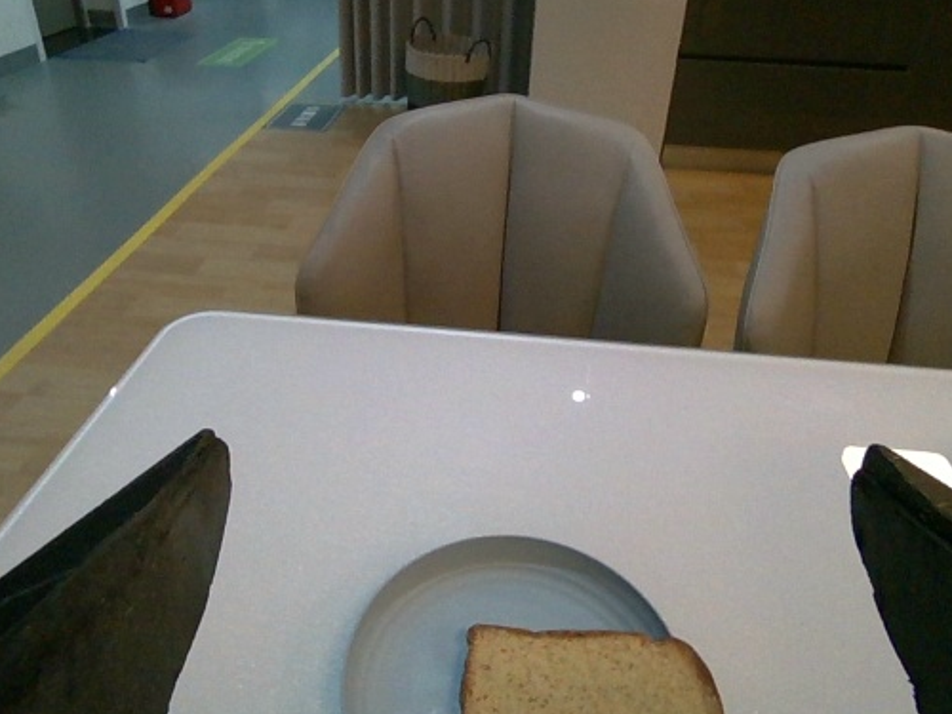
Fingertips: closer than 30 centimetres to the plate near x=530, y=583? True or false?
false

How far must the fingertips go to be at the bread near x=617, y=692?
36.1 centimetres

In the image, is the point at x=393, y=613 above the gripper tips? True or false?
false

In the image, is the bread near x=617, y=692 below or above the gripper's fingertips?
below

